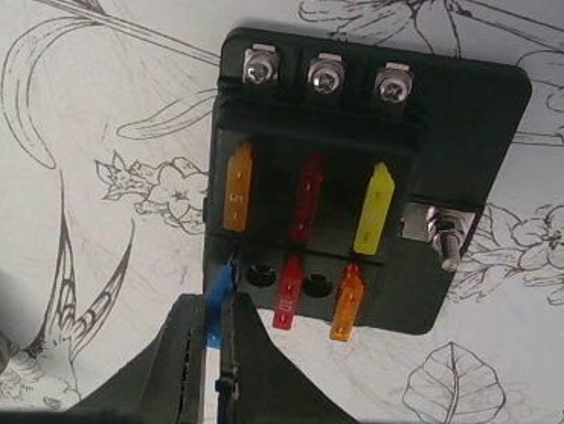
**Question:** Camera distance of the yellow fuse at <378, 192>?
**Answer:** 13.2 centimetres.

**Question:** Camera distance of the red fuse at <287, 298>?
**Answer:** 15.5 centimetres.

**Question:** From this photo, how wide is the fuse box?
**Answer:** 7.0 centimetres.

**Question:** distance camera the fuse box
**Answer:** 13.2 centimetres.

